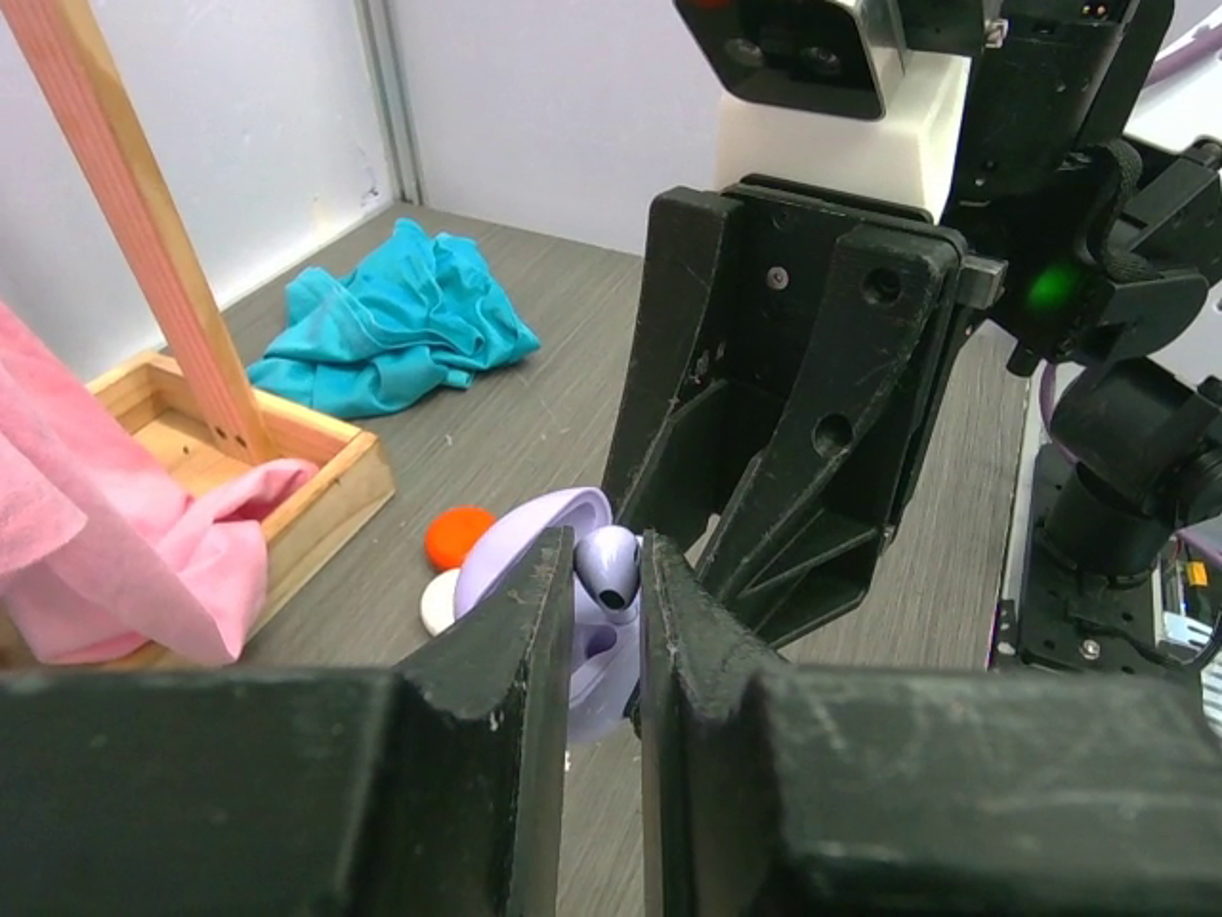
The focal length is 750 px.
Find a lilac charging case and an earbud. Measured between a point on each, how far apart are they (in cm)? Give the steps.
Lilac charging case: pixel (604, 669), depth ≈ 15.3 cm
Earbud: pixel (608, 553), depth ≈ 15.4 cm
Gap in the image plane ≈ 2.4 cm
Depth gap = 15.4 − 15.3 = 0.1 cm
Total distance = √(gap in the image plane² + depth gap²) = √(2.4² + 0.1²) = 2.4 cm
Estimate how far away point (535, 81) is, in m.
0.77
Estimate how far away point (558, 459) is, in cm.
55.5
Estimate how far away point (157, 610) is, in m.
0.30
